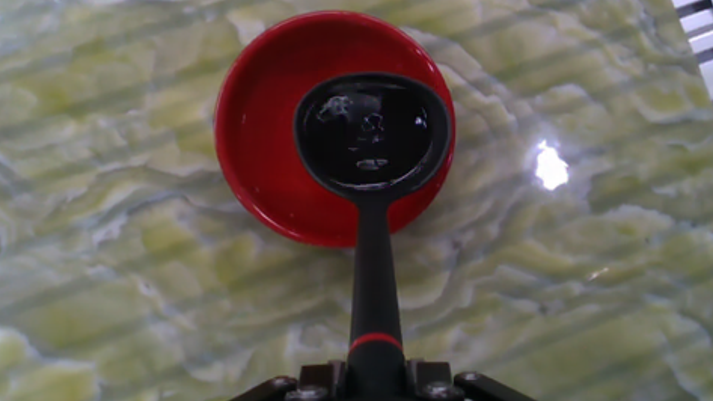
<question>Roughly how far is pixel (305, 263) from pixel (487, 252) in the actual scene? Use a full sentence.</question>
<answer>The distance from pixel (305, 263) to pixel (487, 252) is 13.7 centimeters.</answer>
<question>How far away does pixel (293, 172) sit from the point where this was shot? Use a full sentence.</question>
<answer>The depth of pixel (293, 172) is 49.5 centimeters.</answer>
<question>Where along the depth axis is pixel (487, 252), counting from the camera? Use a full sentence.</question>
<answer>The distance from the camera to pixel (487, 252) is 51.1 centimeters.</answer>
